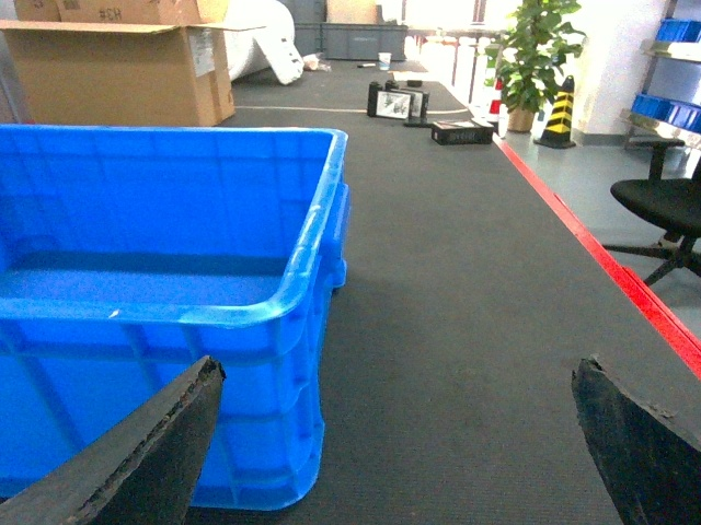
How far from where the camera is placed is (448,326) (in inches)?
18.36

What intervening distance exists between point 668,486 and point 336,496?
0.883 ft

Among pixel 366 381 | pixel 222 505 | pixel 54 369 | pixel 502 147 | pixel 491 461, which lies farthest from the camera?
pixel 502 147

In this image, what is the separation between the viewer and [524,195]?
810mm

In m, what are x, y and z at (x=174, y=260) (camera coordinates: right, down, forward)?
(-0.227, -0.013, 0.540)

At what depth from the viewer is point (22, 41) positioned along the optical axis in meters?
1.030

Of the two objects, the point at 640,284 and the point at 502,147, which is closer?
the point at 640,284

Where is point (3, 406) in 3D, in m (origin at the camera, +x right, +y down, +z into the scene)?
(-0.198, 0.076, 0.244)

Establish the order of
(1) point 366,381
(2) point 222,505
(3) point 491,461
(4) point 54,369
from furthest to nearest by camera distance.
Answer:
(1) point 366,381
(3) point 491,461
(2) point 222,505
(4) point 54,369

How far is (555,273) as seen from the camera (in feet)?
1.868

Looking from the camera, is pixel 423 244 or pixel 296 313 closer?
pixel 296 313

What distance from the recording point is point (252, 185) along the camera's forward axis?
497mm

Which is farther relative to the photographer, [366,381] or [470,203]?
[470,203]

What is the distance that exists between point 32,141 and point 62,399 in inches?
14.80

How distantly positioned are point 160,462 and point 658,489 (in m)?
0.086

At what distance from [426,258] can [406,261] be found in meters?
0.031

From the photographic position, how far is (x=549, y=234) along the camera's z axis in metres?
0.670

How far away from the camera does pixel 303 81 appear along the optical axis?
1.930 m

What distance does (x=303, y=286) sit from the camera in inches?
8.73

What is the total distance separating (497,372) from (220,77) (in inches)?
45.47

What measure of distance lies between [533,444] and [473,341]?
124 mm

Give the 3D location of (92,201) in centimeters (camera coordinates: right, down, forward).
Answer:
(-31.5, -8.3, 51.6)

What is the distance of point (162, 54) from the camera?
1.021m
